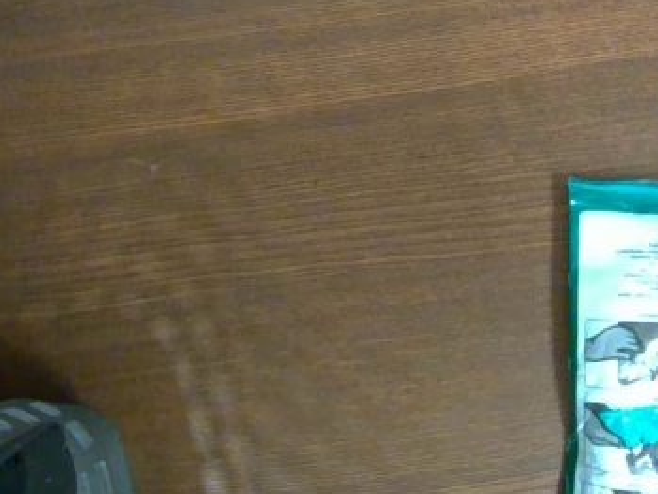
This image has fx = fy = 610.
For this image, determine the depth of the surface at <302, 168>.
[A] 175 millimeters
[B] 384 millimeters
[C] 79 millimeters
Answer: [B]
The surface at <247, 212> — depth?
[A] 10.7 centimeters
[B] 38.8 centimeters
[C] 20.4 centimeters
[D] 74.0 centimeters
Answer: [B]
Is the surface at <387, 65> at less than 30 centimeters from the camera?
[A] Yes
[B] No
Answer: [B]
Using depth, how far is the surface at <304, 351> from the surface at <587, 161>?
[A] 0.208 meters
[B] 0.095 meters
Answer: [A]
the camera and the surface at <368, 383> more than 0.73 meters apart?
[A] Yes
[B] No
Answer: [B]
